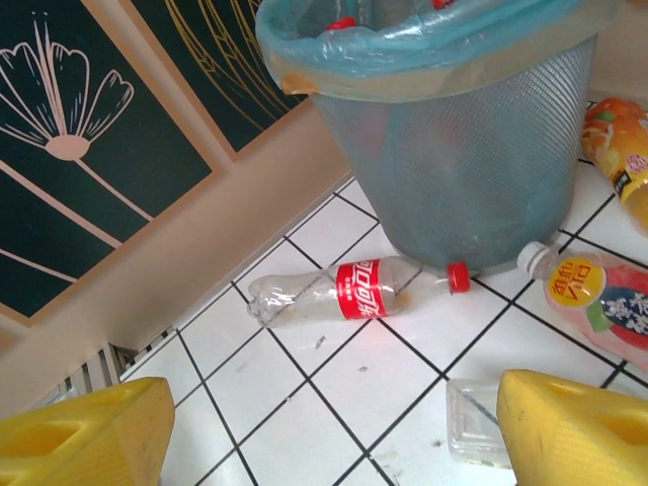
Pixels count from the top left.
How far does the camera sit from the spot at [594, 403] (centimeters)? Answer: 7.1 centimeters
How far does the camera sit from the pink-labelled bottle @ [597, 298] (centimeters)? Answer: 30.5 centimeters
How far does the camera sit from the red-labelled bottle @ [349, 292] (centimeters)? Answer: 40.7 centimeters
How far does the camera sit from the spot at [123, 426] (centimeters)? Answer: 7.3 centimeters
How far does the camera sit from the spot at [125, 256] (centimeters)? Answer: 55.4 centimeters
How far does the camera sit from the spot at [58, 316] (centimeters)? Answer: 53.8 centimeters
